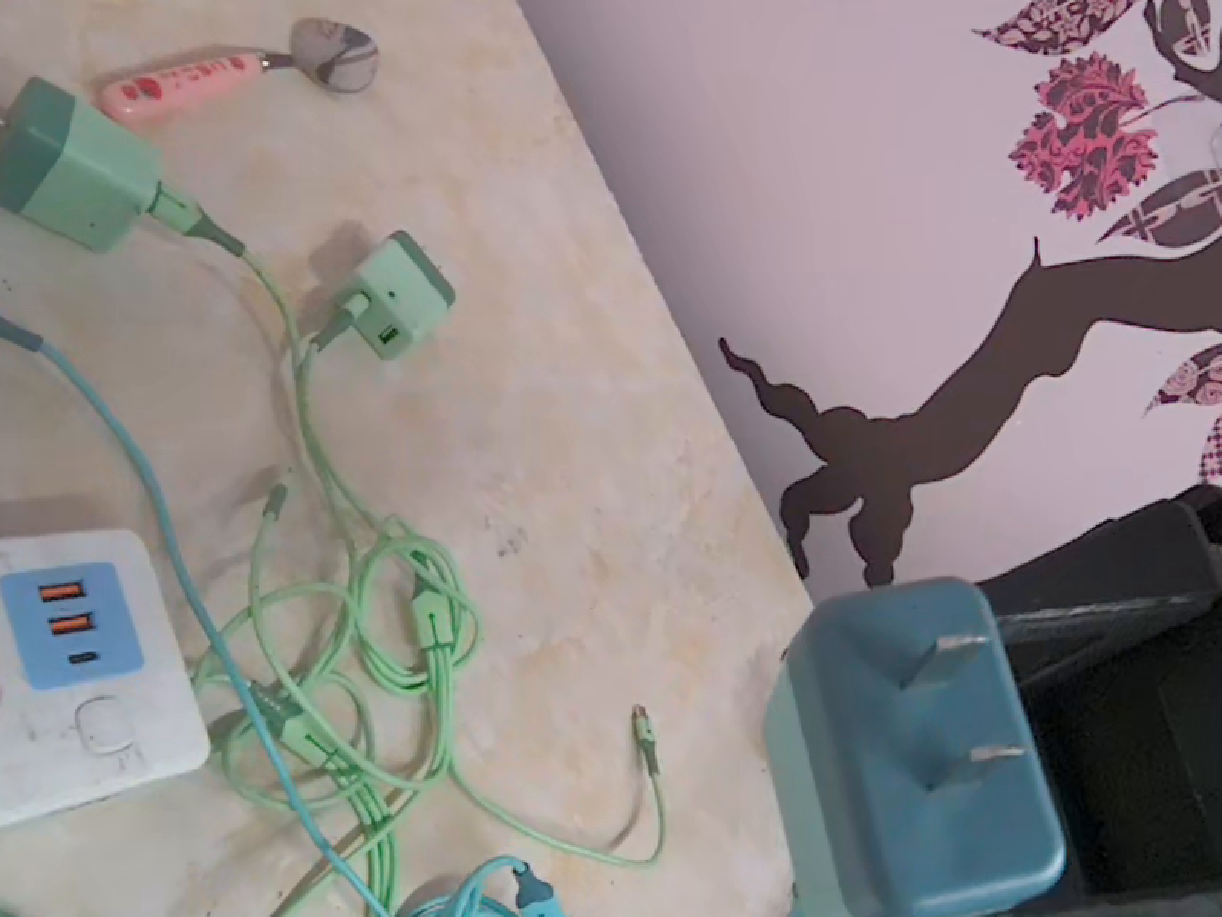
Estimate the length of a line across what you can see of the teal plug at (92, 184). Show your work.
Actual size: about 4.4 cm
Edges: (60, 235), (127, 131)
Size in pixels = sqrt((127 - 60)^2 + (235 - 131)^2) = 124 px
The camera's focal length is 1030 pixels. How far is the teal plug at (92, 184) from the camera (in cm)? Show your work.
Distance from the camera = focal length * actual size / size in pixels = 1030 * 4.4 / 124 = 36.5 cm
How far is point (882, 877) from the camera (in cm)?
13.0
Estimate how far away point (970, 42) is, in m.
0.678
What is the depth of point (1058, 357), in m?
0.712
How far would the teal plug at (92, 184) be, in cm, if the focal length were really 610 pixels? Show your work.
Distance from the camera = focal length * actual size / size in pixels = 610 * 4.4 / 124 = 21.6 cm
